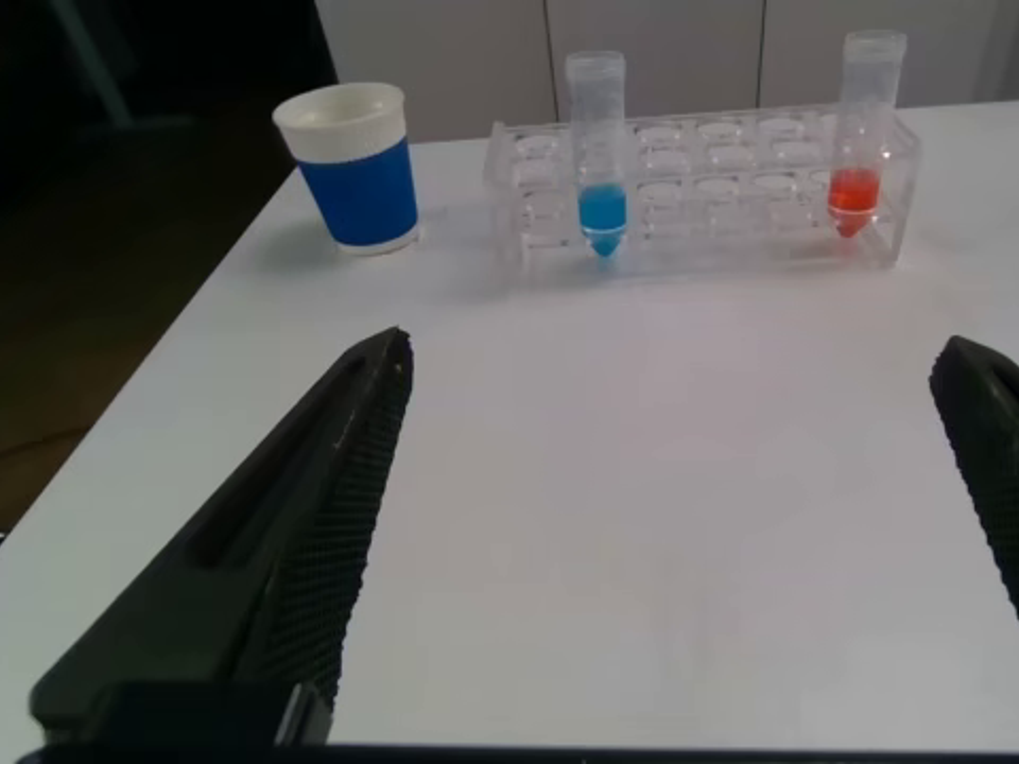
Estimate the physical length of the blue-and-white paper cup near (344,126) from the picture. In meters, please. 0.109 metres.
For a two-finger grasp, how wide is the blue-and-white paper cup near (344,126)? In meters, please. 0.062 metres.
